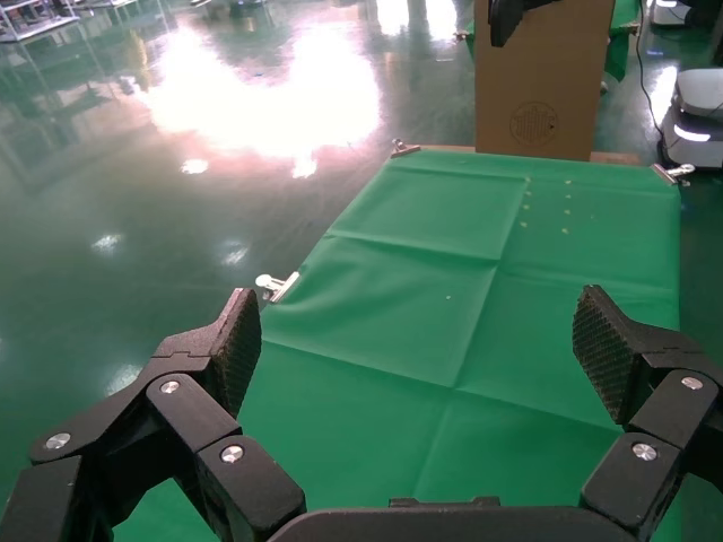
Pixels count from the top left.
The front-to-back separation from the spot at pixel (x=83, y=373) back to the spot at pixel (x=420, y=120) is 98 cm.
A string stretched from the spot at pixel (x=41, y=409) to the spot at pixel (x=420, y=120) would measure 198 cm.
How much farther the spot at pixel (x=355, y=72) is than the spot at pixel (x=41, y=409) from the camera: 160 cm.
A straight line from the spot at pixel (x=46, y=252) to the spot at pixel (x=199, y=202) would be 61 cm long.
From where the picture was taken, the spot at pixel (x=199, y=202) is about 213 cm away.
